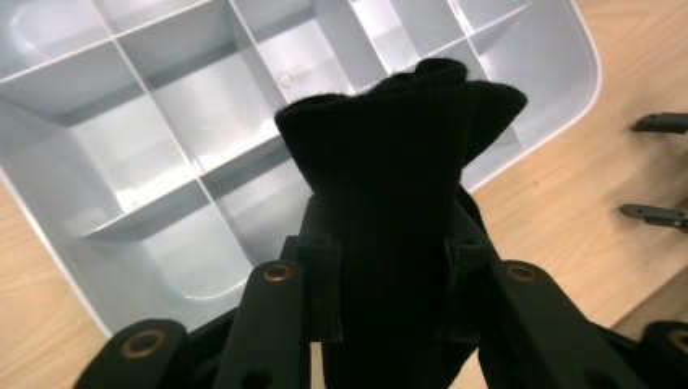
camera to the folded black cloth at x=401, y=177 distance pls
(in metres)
Close to 0.07 metres.
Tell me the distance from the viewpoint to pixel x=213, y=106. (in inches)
Roughly 9 inches from the viewpoint.
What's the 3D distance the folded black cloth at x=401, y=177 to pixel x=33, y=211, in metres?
Looks like 0.16 metres.
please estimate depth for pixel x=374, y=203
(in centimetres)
Depth: 8 centimetres.
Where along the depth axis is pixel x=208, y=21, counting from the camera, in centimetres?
20 centimetres or so.
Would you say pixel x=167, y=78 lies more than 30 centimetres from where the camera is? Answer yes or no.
no
